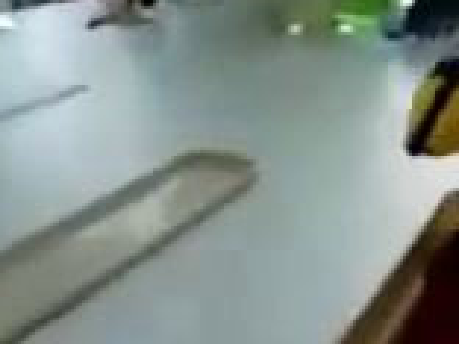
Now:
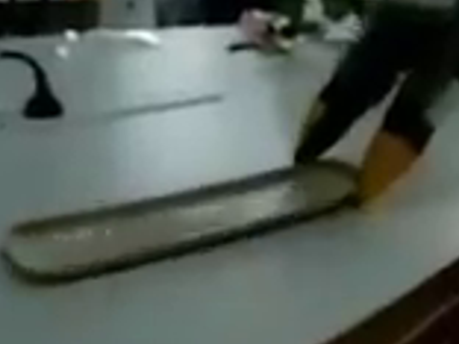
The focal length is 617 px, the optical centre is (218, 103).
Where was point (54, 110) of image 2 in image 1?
out of view
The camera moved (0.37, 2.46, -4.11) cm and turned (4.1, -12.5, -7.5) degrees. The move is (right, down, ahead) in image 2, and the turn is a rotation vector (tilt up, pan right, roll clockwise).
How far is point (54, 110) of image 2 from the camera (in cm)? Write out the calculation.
Same point in image 1: out of view, so can't triangulate
Depth by eye ~ 55.3 cm
